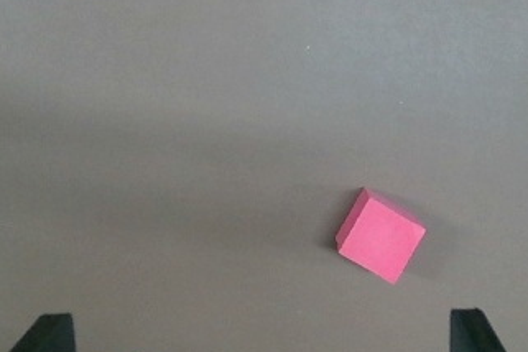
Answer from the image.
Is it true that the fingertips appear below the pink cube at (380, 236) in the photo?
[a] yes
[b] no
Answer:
a
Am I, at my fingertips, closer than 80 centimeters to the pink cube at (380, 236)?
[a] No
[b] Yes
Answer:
b
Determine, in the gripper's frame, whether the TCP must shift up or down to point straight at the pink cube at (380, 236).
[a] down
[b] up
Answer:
a
